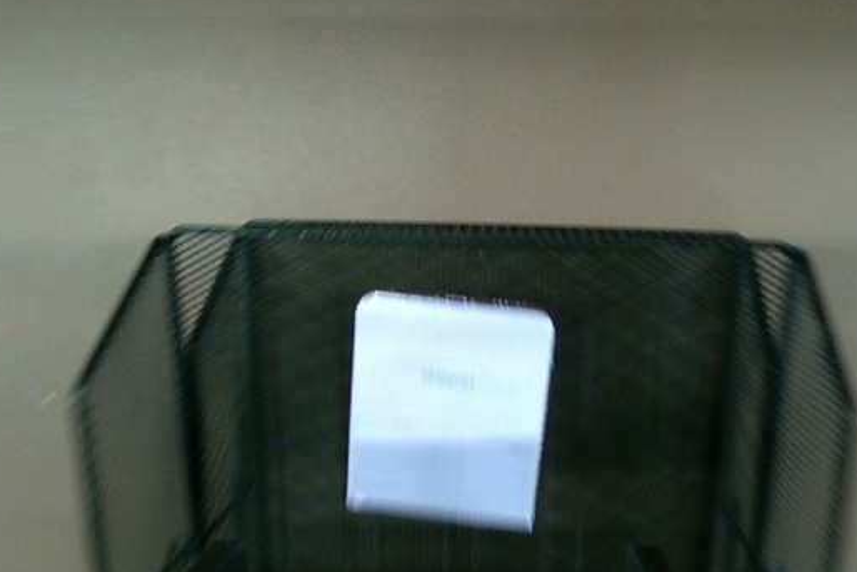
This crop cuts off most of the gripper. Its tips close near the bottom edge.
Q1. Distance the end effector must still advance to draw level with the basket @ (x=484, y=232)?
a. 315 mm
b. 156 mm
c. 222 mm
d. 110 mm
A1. b.

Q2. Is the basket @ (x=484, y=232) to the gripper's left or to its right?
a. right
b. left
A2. a.

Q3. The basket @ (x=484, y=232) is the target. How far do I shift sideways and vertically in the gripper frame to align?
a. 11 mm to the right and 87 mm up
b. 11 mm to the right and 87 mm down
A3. a.

